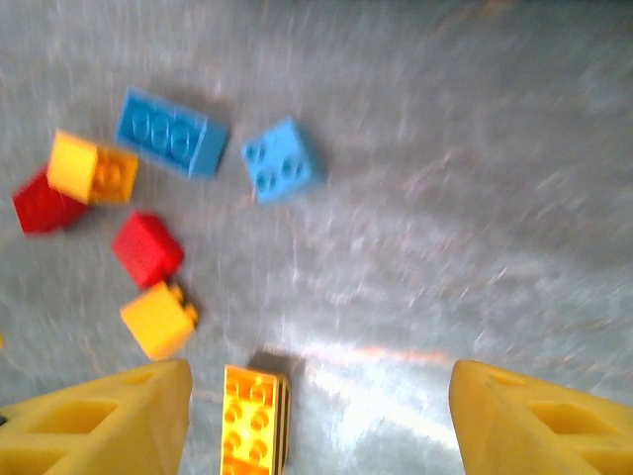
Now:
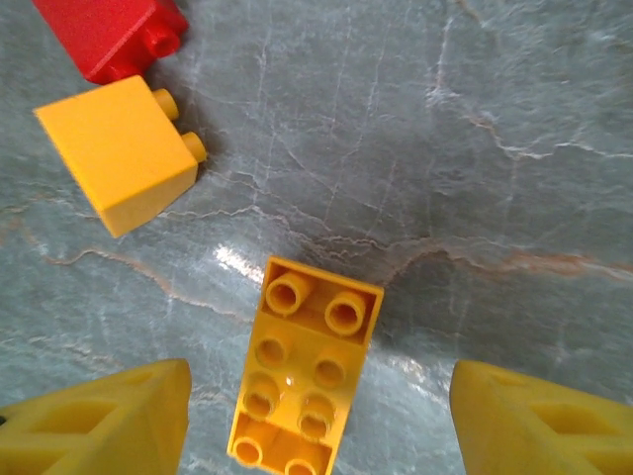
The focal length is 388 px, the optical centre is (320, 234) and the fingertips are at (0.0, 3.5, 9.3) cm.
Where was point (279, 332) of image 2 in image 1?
[232, 407]
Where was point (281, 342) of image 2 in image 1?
[232, 412]
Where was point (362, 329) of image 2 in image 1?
[270, 400]
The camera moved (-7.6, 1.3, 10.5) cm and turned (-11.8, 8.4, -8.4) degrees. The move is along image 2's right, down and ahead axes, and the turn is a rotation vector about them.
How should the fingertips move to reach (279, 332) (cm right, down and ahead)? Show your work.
In image 1: (232, 407)
Lens distortion: small
With the camera's turn undone = (232, 407) rotated by (11.8, -8.4, 8.4) degrees = (159, 306)
Parallax in x = 159 − 279 = -120 px
Pixels from centre = 159 − 320 = -161 px
Depth = (focal length × move right − pixels from centre × move ahead) ÷ parallax = (388 × (-7.6) − (-161) × 10.5) ÷ (-120) = (-2948.8 − (-1690.5)) ÷ (-120) = -1258.3 ÷ (-120) = 10.5 cm
Right of the camera = (x − centre x) × depth ÷ focal length = (279 − 320) × 10.5 ÷ 388 = -1.1 cm
Down from the camera = (y − centre y) × depth ÷ focal length = (332 − 234) × 10.5 ÷ 388 = 2.7 cm
From the fingertips = (right, down, depth) − fingertips = (-1.1, 2.7, 10.5) − (0.0, 3.5, 9.3) = (-1.1, -0.8, 1.2) cm
Would the fingertips close on that exact spot? maybe
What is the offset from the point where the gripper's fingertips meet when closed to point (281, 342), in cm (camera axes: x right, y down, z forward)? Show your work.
In image 1: (232, 412)
Lens distortion: small
With the camera's turn undone = (232, 412) rotated by (11.8, -8.4, 8.4) degrees = (159, 310)
Parallax in x = 159 − 281 = -122 px
Pixels from centre = 159 − 320 = -161 px
Depth = (focal length × move right − pixels from centre × move ahead) ÷ parallax = (388 × (-7.6) − (-161) × 10.5) ÷ (-122) = (-2948.8 − (-1690.5)) ÷ (-122) = -1258.3 ÷ (-122) = 10.3 cm
Right of the camera = (x − centre x) × depth ÷ focal length = (281 − 320) × 10.3 ÷ 388 = -1.0 cm
Down from the camera = (y − centre y) × depth ÷ focal length = (342 − 234) × 10.3 ÷ 388 = 2.9 cm
From the fingertips = (right, down, depth) − fingertips = (-1.0, 2.9, 10.3) − (0.0, 3.5, 9.3) = (-1.0, -0.6, 1.0) cm
Would the fingertips close on that exact spot? maybe
